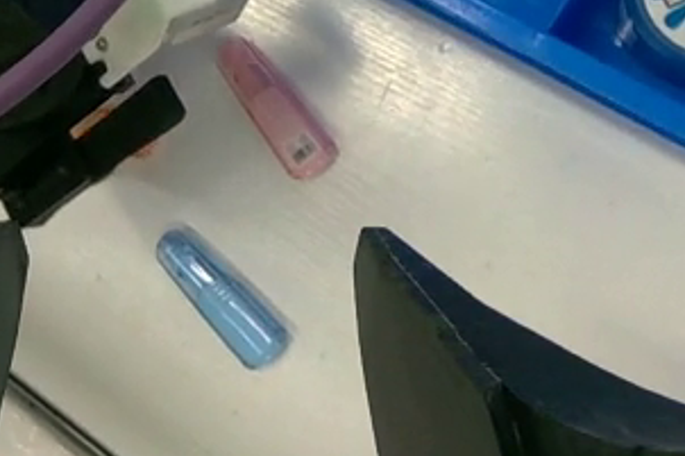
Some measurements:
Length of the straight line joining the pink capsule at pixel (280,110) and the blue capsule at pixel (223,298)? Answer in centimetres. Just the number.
10.1

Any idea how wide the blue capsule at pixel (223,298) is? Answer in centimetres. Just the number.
3.1

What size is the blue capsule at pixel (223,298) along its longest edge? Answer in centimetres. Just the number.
8.9

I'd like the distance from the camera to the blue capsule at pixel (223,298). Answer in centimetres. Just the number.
46.0

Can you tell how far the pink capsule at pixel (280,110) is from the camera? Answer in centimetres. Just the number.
45.4

